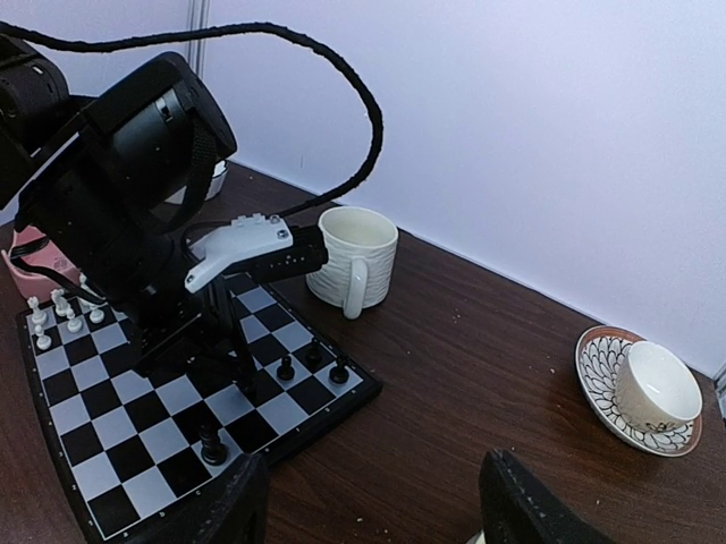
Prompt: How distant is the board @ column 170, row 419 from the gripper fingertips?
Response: 24.0 cm.

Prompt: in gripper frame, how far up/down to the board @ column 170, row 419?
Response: 12.7 cm down.

